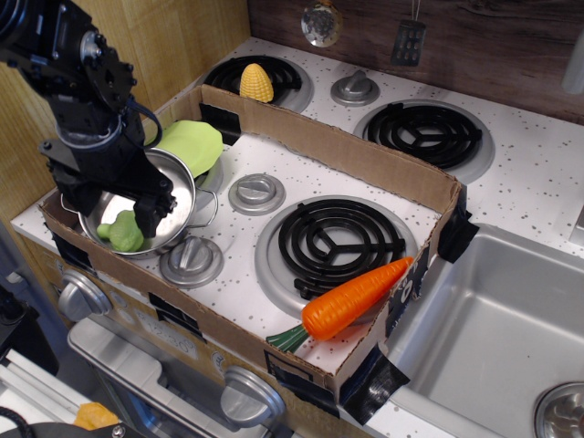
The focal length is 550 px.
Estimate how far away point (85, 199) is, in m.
0.430
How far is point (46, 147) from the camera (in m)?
0.393
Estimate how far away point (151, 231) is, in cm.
41.8
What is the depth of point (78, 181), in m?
0.411
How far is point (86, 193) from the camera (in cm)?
42.8
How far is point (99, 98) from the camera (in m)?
0.325
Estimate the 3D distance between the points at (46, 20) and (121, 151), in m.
0.124
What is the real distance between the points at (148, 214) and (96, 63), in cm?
12.8
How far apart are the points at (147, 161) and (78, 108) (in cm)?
7.8
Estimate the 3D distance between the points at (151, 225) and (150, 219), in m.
0.010
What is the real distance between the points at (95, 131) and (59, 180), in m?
0.081
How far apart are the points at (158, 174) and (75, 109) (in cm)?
7.9
